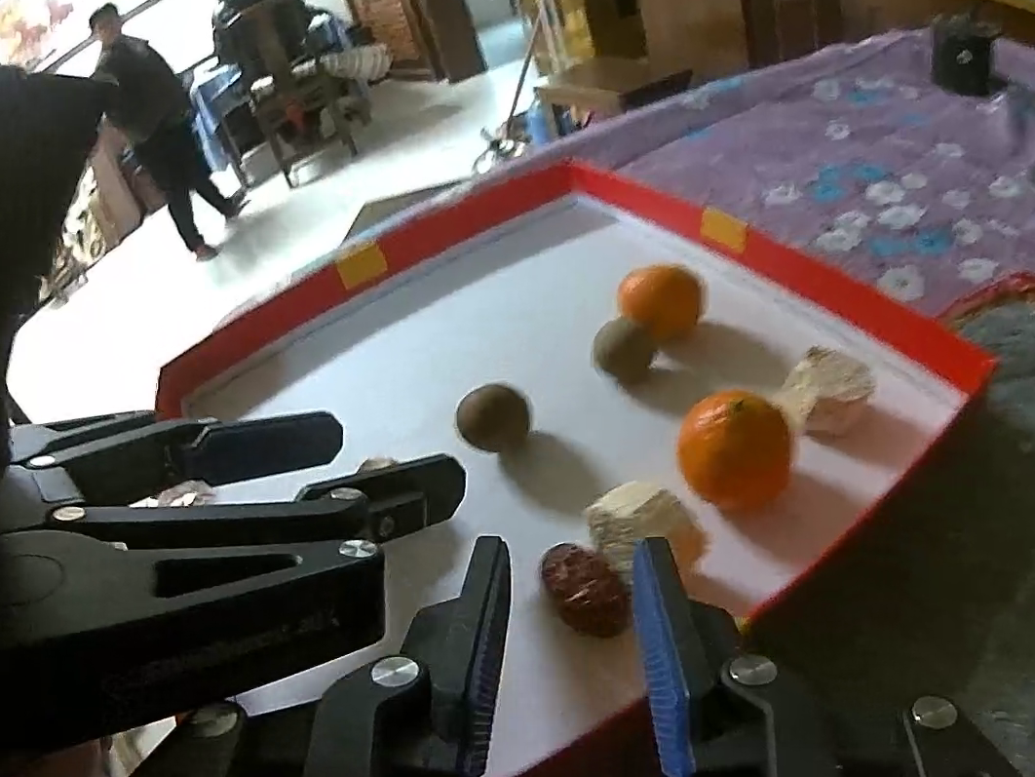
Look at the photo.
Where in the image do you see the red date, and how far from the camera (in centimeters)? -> (584, 587), 15 cm
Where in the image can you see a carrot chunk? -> This image doesn't seem to have a carrot chunk in it.
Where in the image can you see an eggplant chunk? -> There isn't an eggplant chunk in this view.
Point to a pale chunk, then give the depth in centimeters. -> (642, 516), 14 cm
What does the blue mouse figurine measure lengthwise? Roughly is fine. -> I don't see a blue mouse figurine.
